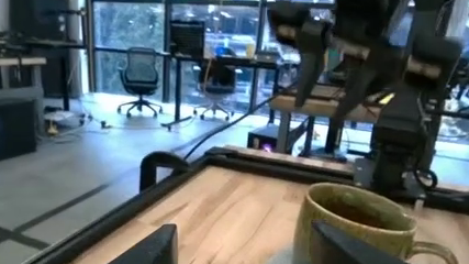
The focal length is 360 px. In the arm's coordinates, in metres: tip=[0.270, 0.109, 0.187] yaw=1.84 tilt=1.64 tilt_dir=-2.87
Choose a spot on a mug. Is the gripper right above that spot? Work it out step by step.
Mug: pixel (345, 206)
Spot straight below the gripper: below the picture
Error right in the picture ≈ 0.140 m
Error up in the picture ≈ 0.254 m
Picture right, in the arm's axes = (cos(yaw), sin(yaw)) = (cos(1.84), sin(1.84)) = (-0.266, 0.964)
Picture up, in the arm's axes = (-sin(yaw), cos(yaw)) = (-0.964, -0.266)
Move = error right × picture right + error up × picture up = 0.140 × (-0.266, 0.964) + 0.254 × (-0.964, -0.266) = (-0.282, 0.067) m
Goal = tip + move = (0.270, 0.109) + (-0.282, 0.067) = (-0.012, 0.176) m
Length of the move = √((-0.282)² + 0.067²) = 0.290 m
Lined up (within 0.02 m)? 0.290 ≥ 0.02, so no
